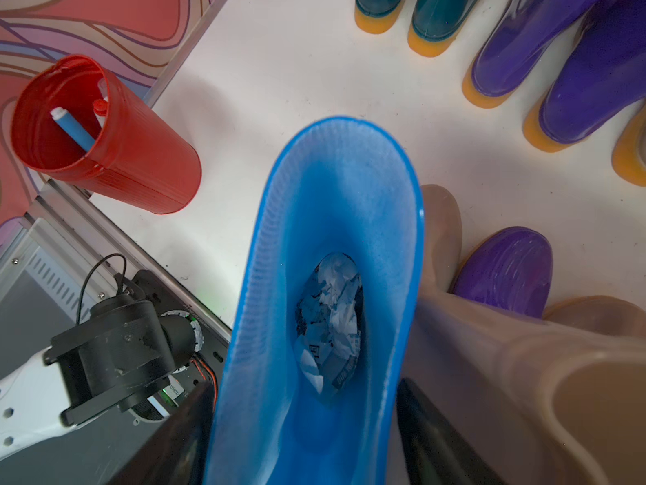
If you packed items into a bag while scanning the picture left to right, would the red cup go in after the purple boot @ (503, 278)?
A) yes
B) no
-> B
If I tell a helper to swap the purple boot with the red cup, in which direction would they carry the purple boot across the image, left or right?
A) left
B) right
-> A
